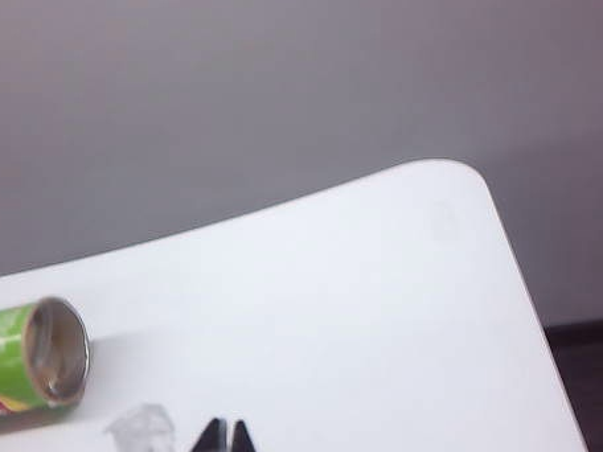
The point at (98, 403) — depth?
It's roughly 39.9 centimeters from the lens.

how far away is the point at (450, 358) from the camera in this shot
The point at (450, 358) sits about 35.0 centimeters away.

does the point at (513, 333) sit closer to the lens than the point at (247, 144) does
yes

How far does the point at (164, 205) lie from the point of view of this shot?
Its depth is about 93.0 centimeters.

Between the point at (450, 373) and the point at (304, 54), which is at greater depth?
The point at (304, 54) is the farther one.

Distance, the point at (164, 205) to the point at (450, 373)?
About 66.7 centimeters, straight-line.

